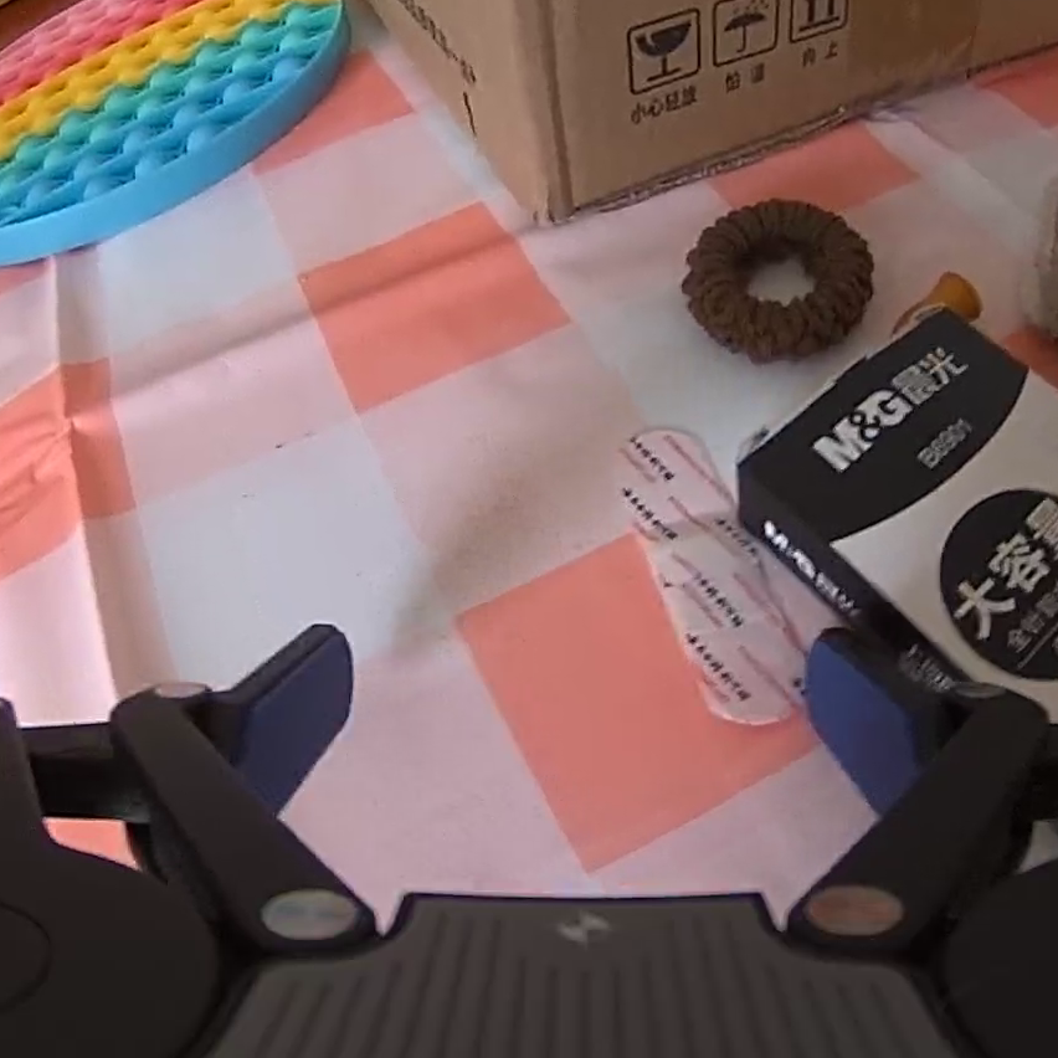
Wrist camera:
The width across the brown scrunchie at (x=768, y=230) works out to 1.8in.
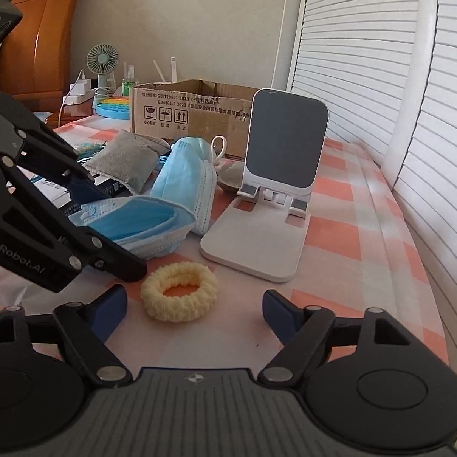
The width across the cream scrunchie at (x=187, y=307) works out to 1.7in.
